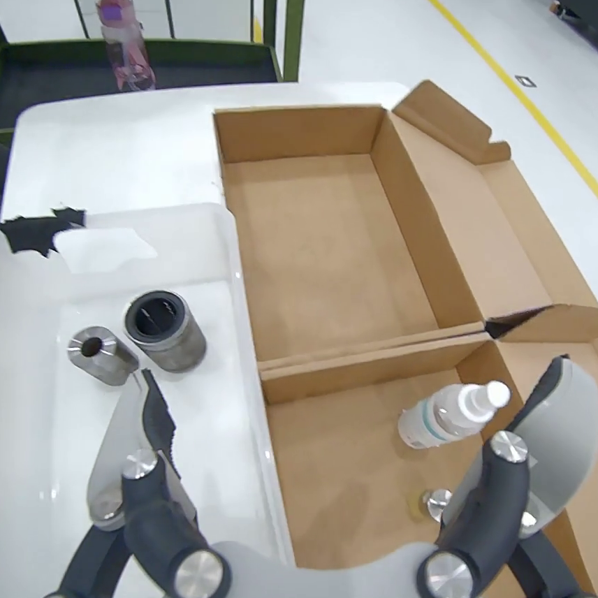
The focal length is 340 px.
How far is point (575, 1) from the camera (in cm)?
243.8
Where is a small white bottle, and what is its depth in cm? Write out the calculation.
Position in the image: (452, 415)
Edges: (445, 386), (463, 438)
Size in the image = √((463 − 445)² + (438 − 386)²) = 55 px
Physical size ≈ 4.0 cm
Distance = focal length × physical size ÷ size in the image = 340 × 4.0 ÷ 55 = 24.7 cm
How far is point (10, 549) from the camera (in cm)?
22.1
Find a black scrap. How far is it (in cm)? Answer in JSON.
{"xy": [38, 230], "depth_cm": 25.8}
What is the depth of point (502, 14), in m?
2.332
